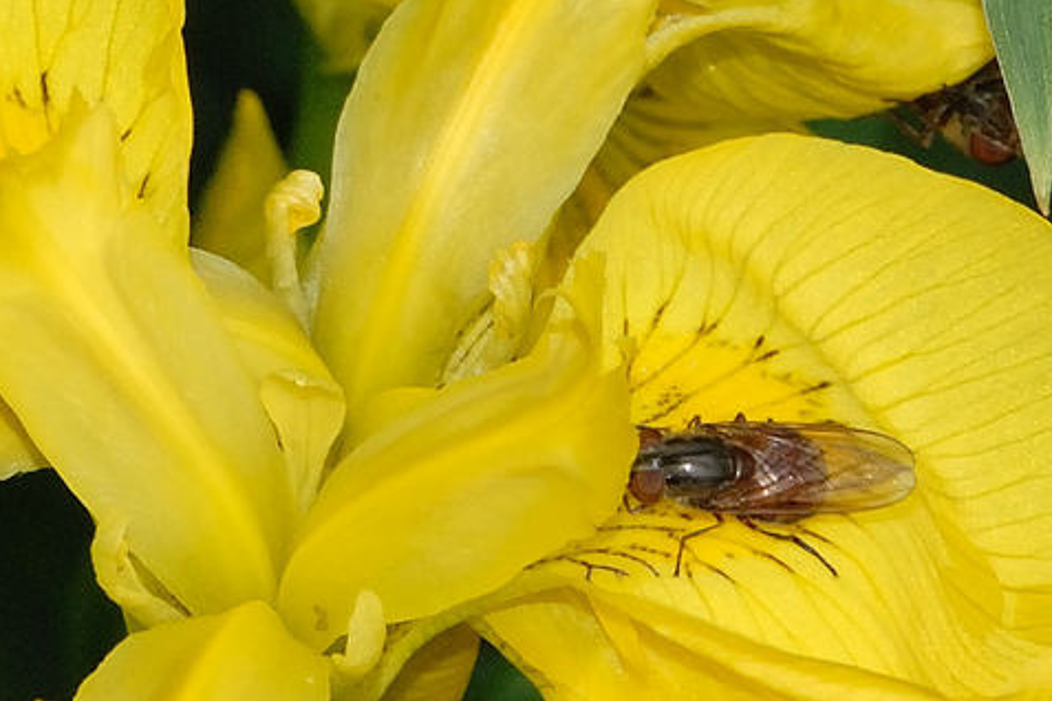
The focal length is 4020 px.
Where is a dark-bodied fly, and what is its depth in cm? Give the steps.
Location: (770, 468)
Endpoints: (631, 466), (911, 470)
Span in the image = √((911 - 631)² + (470 - 466)²) = 280 px
Real span ≈ 1.1 cm
Depth = focal length · real span / span in the image = 4020 · 1.1 / 280 = 15.8 cm
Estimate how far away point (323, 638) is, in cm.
15.5
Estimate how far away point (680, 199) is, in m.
0.16
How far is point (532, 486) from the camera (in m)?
0.15
